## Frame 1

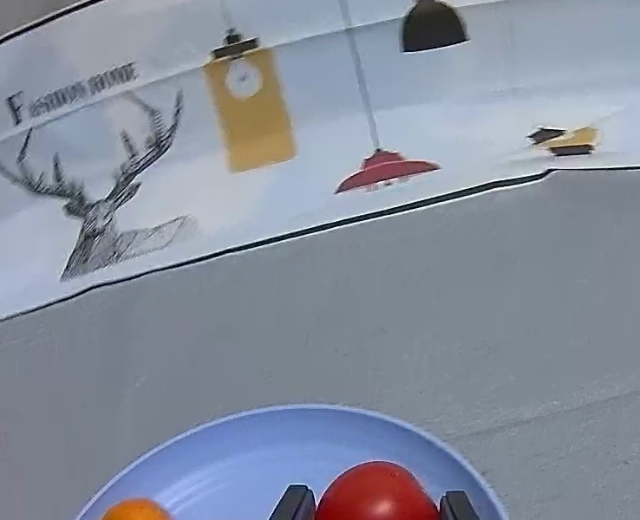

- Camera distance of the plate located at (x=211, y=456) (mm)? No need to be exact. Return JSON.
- {"estimate_mm": 288}
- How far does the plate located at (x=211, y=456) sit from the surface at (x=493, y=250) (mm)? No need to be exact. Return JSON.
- {"estimate_mm": 213}
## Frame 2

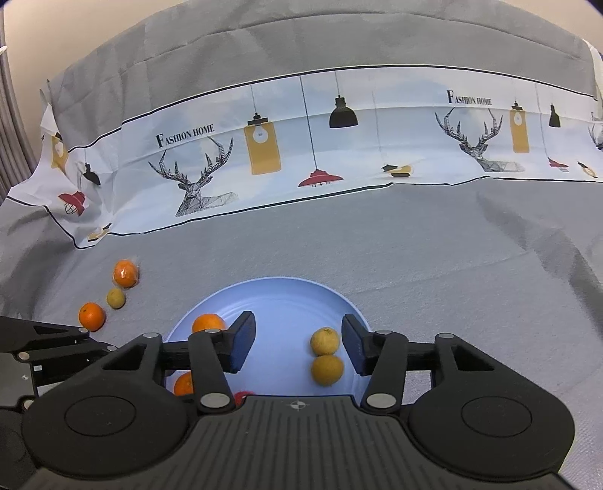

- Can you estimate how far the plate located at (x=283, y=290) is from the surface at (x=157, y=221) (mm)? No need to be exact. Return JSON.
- {"estimate_mm": 333}
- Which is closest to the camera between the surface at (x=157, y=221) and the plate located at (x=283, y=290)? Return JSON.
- {"estimate": "plate located at (x=283, y=290)"}
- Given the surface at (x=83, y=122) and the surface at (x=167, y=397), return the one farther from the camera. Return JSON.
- {"estimate": "surface at (x=83, y=122)"}
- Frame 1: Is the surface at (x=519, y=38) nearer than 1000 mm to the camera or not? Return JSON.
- {"estimate": true}
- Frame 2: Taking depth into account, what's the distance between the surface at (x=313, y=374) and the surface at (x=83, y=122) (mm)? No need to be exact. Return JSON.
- {"estimate_mm": 717}
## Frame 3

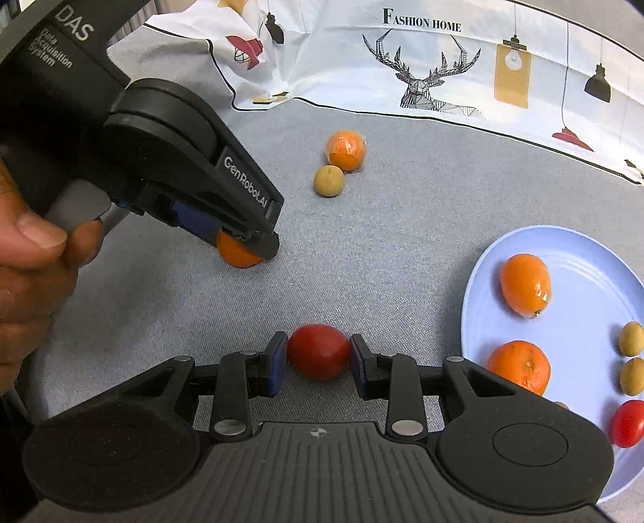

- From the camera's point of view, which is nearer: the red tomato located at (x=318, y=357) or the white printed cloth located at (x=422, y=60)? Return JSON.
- {"estimate": "red tomato"}
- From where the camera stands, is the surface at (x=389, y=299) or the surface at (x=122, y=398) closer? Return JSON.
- {"estimate": "surface at (x=122, y=398)"}
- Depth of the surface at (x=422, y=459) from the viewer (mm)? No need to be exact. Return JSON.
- {"estimate_mm": 48}
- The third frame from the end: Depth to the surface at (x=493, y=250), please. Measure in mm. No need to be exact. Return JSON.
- {"estimate_mm": 391}
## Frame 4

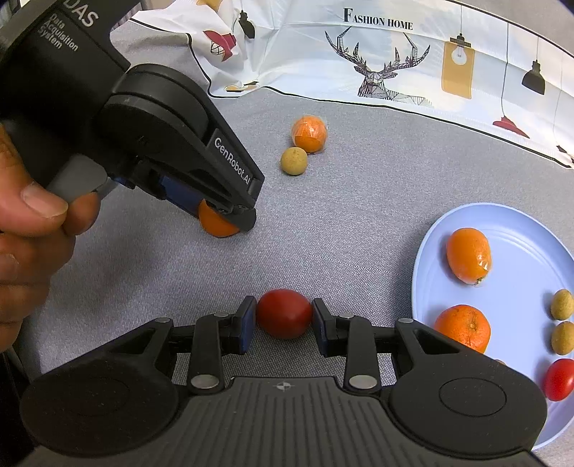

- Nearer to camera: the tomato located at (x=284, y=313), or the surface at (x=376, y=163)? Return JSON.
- {"estimate": "tomato located at (x=284, y=313)"}
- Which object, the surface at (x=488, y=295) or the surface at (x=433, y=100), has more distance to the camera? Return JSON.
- {"estimate": "surface at (x=433, y=100)"}
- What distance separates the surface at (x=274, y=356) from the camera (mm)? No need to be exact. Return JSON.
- {"estimate_mm": 157}
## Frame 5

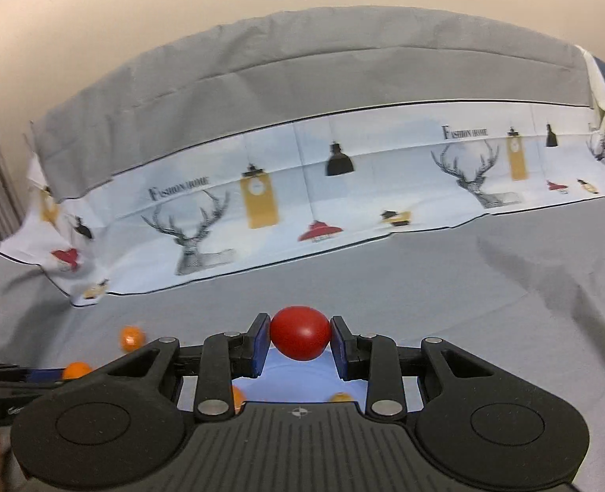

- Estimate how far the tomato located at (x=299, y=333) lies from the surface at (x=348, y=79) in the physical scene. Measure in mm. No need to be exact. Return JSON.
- {"estimate_mm": 533}
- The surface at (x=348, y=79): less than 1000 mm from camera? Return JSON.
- {"estimate": true}
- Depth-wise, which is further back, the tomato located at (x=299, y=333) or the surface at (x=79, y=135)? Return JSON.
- {"estimate": "surface at (x=79, y=135)"}
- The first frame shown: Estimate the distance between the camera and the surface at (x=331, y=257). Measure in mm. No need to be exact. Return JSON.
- {"estimate_mm": 430}
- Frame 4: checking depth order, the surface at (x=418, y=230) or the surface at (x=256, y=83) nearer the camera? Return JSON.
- {"estimate": "surface at (x=418, y=230)"}
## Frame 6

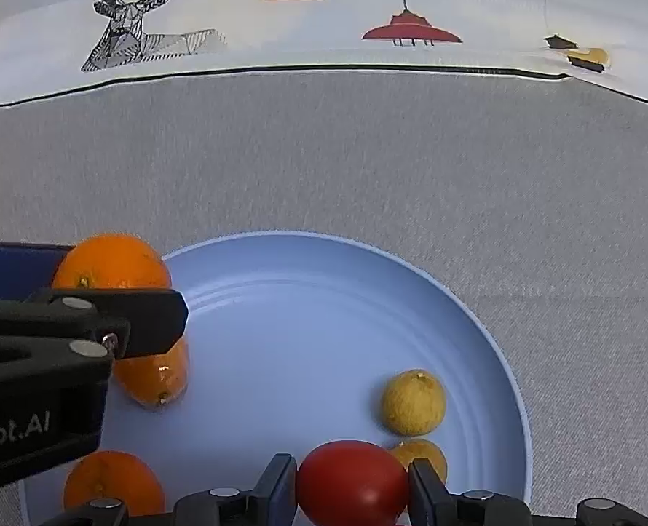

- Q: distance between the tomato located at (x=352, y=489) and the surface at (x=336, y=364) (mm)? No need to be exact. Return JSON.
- {"estimate_mm": 109}
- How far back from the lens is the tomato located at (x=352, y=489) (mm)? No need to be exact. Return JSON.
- {"estimate_mm": 123}
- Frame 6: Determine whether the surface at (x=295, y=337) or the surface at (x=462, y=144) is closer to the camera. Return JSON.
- {"estimate": "surface at (x=295, y=337)"}
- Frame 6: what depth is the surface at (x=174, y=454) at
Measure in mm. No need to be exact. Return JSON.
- {"estimate_mm": 206}
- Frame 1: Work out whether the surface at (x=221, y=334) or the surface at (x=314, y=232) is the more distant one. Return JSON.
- {"estimate": "surface at (x=314, y=232)"}
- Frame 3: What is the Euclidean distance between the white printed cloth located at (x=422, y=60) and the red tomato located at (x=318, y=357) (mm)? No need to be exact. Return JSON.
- {"estimate_mm": 489}
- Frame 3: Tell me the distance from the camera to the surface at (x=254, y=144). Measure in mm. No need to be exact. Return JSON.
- {"estimate_mm": 319}
